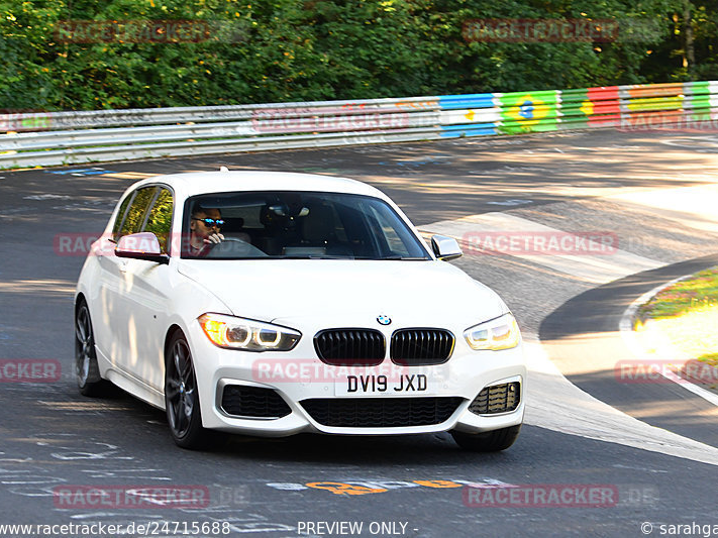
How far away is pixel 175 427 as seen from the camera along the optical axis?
586 inches

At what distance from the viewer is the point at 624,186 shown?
52.3m

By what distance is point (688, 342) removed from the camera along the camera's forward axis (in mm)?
27025

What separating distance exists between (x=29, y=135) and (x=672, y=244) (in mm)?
13660

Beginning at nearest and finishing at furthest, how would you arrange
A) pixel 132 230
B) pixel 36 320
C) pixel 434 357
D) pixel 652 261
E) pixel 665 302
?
pixel 434 357, pixel 132 230, pixel 36 320, pixel 665 302, pixel 652 261

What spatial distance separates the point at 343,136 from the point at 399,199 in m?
17.6

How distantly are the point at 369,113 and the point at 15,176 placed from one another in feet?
58.1

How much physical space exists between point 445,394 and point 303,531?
3.19 metres

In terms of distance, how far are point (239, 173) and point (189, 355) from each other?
3.66 metres

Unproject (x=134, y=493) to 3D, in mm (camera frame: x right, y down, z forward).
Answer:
(-1109, 1109, 12286)

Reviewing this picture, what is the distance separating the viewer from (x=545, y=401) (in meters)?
21.1

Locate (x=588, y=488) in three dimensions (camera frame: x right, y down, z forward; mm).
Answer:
(1264, 1209, 13699)

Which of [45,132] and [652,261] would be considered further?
[45,132]

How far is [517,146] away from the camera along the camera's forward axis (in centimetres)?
6445

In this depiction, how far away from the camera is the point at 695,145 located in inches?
2651

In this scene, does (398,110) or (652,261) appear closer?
(652,261)

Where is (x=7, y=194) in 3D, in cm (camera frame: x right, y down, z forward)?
(-615, -131, 4345)

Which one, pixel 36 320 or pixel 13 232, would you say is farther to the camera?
pixel 13 232

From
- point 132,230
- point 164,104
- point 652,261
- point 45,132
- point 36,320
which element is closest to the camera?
point 132,230

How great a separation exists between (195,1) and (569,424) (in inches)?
1838

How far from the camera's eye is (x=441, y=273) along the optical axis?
15908 mm

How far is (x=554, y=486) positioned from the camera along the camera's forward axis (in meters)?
13.7

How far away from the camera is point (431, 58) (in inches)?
3054
